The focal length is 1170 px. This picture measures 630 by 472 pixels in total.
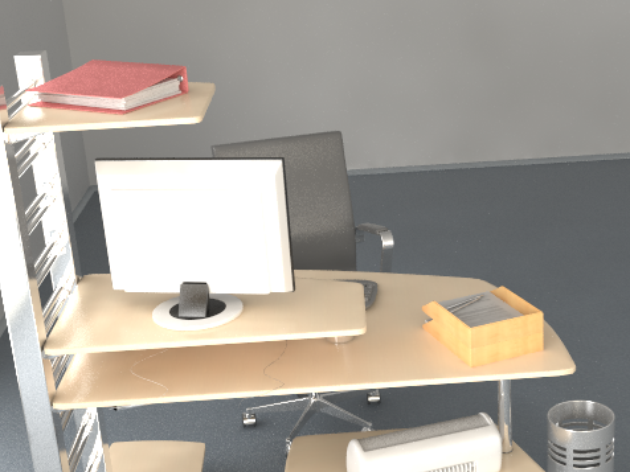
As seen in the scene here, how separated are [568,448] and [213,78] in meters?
4.50

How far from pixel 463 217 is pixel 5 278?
3990 millimetres

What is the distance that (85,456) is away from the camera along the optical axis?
3.71 m

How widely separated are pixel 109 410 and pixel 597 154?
4.12 m

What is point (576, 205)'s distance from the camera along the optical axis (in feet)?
22.0

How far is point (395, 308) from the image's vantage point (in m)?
3.57

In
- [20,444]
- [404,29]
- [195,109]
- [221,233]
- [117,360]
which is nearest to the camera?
[195,109]

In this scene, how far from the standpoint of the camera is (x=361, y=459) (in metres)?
3.33

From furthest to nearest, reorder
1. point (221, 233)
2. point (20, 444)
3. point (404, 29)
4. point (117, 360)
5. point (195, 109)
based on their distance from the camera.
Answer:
point (404, 29), point (20, 444), point (117, 360), point (221, 233), point (195, 109)

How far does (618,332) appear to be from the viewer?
5.02 m

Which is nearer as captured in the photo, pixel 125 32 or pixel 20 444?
pixel 20 444

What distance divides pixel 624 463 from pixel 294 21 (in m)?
4.15

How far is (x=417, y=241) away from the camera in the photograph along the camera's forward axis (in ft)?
20.8

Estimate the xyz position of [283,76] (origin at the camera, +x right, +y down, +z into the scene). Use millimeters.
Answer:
(-191, -1004, 7461)

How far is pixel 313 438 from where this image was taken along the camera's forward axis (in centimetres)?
377

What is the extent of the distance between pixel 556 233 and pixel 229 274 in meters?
3.47

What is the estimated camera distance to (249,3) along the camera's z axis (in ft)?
24.0

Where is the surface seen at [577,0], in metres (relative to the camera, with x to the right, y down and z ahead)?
(1.64, -1.47, 7.28)

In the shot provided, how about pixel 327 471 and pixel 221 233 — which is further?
pixel 327 471

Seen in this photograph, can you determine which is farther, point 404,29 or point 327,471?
point 404,29

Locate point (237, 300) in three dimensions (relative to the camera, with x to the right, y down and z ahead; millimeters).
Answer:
(-213, 180, 3267)

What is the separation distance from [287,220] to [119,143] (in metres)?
4.66

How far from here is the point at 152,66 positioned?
316cm
